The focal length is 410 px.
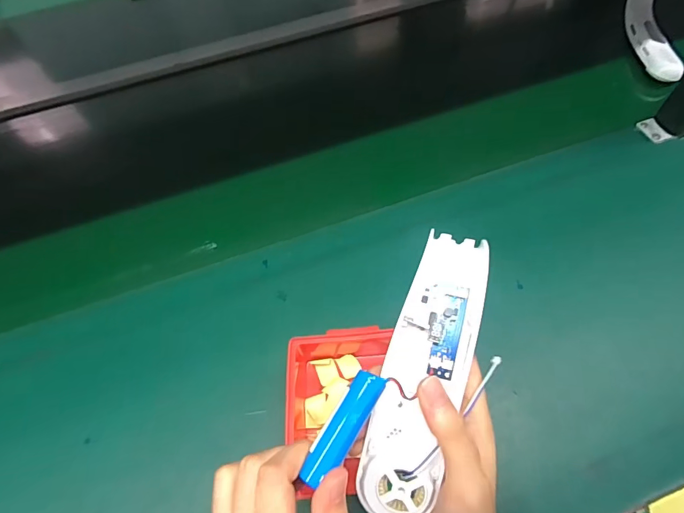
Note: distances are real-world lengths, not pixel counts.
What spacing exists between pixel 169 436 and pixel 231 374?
81 millimetres

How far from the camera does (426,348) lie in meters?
0.254

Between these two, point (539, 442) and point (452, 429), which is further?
point (539, 442)

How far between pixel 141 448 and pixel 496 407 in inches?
14.01

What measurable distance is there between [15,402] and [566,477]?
1.830ft

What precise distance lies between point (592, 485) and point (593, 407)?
0.073 m

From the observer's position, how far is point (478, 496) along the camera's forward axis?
0.673ft

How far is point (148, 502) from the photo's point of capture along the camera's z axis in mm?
381

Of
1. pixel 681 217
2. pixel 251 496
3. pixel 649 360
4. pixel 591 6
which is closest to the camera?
pixel 251 496

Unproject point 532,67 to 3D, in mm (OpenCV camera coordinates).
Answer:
(771, -758, 1629)

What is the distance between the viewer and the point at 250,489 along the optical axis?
211mm

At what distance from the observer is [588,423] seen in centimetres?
38.8

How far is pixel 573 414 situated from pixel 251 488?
0.335 metres

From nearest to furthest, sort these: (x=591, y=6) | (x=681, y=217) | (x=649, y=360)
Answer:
(x=649, y=360)
(x=681, y=217)
(x=591, y=6)

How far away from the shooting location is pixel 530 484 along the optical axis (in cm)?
36.2

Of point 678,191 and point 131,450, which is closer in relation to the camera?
point 131,450

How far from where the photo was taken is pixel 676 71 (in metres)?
0.574

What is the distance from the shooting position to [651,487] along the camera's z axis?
353 mm

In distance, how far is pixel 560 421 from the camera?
0.390m

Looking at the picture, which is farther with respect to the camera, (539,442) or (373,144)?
(373,144)

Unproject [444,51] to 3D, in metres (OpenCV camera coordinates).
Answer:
(0.339, -0.667, 1.337)

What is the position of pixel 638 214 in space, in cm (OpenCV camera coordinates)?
(39.5, -5.5, 52.5)

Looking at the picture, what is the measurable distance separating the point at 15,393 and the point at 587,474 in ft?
1.908
